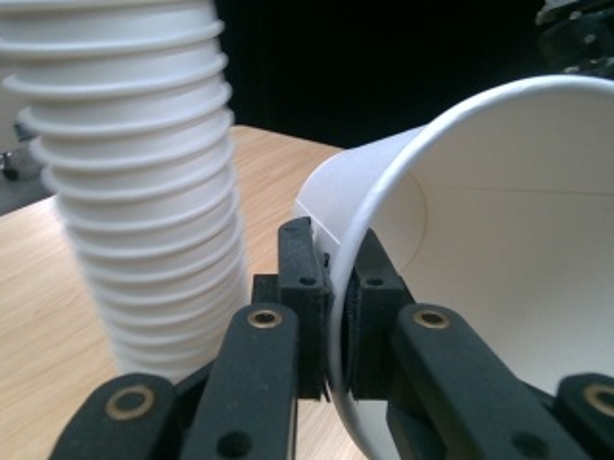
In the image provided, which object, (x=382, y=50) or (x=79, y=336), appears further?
(x=382, y=50)

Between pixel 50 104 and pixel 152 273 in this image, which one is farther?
pixel 152 273

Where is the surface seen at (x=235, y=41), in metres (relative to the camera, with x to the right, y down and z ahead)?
(-0.246, -0.644, 1.400)

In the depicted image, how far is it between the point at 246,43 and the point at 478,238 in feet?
4.65

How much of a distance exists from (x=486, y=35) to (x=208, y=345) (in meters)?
1.06

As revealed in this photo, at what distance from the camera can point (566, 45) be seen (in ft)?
1.03

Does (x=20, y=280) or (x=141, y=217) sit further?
(x=20, y=280)

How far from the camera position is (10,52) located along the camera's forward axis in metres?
0.14

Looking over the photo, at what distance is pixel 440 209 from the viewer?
0.19m

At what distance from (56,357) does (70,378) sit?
0.03 metres

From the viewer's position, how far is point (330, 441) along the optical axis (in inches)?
9.47

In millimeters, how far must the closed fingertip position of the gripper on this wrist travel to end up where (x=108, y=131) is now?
93

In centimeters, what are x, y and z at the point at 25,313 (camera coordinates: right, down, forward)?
(-22.6, 6.7, 31.8)

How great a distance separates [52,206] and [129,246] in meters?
0.36

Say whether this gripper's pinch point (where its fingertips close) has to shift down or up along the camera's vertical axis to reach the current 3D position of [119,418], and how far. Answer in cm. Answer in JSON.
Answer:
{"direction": "down", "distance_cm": 1.7}

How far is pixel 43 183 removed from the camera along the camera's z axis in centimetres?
176.8

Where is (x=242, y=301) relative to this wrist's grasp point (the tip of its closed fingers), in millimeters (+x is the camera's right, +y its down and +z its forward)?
(-39, 34, 123)

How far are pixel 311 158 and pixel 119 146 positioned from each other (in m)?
0.45

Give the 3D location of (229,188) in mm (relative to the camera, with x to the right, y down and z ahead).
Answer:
(-38, -20, 201)

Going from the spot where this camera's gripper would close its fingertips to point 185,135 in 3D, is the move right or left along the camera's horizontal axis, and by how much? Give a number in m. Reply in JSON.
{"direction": "left", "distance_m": 0.051}

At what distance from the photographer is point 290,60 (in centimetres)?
136.6

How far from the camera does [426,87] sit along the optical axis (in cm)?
114.5

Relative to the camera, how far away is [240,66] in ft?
4.75

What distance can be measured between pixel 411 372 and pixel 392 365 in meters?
0.01

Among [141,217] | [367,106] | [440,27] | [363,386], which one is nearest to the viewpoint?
[363,386]

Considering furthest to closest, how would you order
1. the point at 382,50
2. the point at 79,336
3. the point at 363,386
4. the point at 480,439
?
the point at 382,50
the point at 79,336
the point at 363,386
the point at 480,439

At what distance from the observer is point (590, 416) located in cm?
5.7
